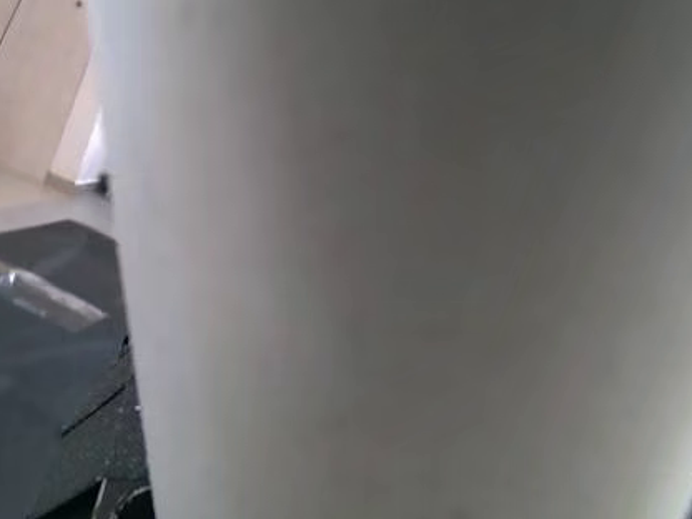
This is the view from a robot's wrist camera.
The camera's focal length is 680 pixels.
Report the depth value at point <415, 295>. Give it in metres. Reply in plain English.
Point <415, 295> lies at roughly 0.046 m from the camera.
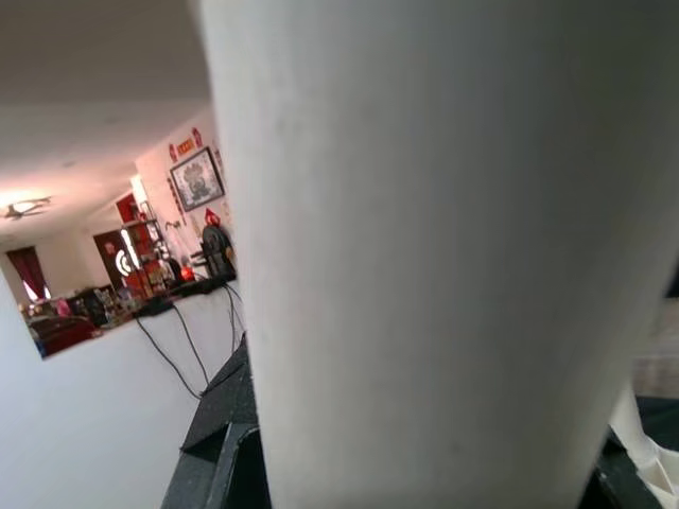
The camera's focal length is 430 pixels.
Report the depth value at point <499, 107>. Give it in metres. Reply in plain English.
Point <499, 107> lies at roughly 0.043 m from the camera.
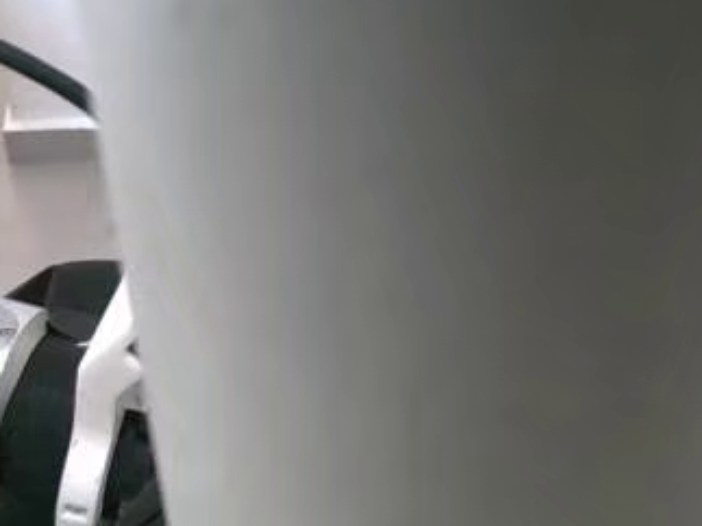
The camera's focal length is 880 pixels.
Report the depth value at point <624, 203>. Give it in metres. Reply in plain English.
Point <624, 203> lies at roughly 0.038 m from the camera.
